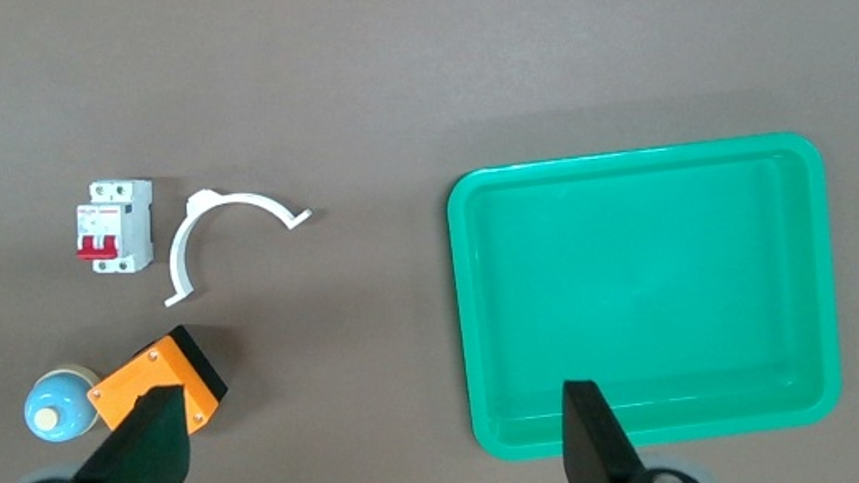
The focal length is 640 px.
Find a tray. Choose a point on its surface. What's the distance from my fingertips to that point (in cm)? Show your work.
Where the fingertips would meet: pixel (374, 394), depth ≈ 16.4 cm
Tray: pixel (656, 273), depth ≈ 58.4 cm
Ahead = object depth − fingertip depth = 58.4 − 16.4 = 42.0 cm
Right of the fingertips ≈ 23.0 cm
Down from the fingertips ≈ 4.3 cm
Straight-line distance = √(ahead² + right² + down²) = √(42.0² + 23.0² + 4.3²) = 48.1 cm
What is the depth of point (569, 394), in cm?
14.3
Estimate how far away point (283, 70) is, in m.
0.57
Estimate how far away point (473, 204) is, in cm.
57.2
